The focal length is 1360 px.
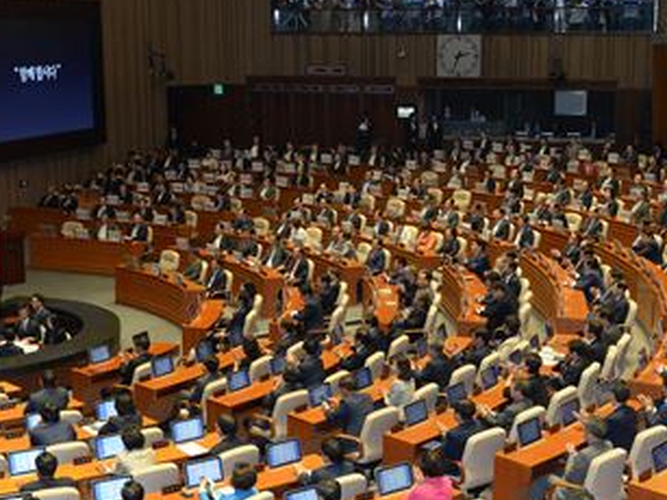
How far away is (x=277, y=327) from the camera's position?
20.5 metres

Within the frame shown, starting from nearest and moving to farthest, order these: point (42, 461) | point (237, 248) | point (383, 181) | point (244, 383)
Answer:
point (42, 461), point (244, 383), point (237, 248), point (383, 181)

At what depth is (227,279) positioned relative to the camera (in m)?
22.8

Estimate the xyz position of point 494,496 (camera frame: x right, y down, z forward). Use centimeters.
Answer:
(153, 235, 1291)

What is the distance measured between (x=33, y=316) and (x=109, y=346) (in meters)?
1.88

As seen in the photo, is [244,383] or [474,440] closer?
[474,440]

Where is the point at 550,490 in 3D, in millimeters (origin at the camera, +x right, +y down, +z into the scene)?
(1995, 2205, 12470)

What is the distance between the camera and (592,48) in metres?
37.5

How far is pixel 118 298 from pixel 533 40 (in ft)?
55.9

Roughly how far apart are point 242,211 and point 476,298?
10.6 metres

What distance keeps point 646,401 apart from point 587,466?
2570 mm

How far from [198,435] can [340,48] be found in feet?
88.1

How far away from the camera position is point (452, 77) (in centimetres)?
3846

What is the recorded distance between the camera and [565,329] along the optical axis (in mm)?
18550

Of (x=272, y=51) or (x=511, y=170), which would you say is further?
(x=272, y=51)

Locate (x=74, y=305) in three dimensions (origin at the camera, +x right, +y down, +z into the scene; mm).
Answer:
(-4355, 934, 22898)

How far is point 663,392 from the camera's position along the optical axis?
1471 cm

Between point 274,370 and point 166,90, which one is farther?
point 166,90

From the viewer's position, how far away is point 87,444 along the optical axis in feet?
44.4

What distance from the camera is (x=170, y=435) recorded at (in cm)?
1447

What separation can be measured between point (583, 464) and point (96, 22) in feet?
77.9

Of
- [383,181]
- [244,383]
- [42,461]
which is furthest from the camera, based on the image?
[383,181]

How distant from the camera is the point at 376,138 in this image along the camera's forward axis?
38915 mm
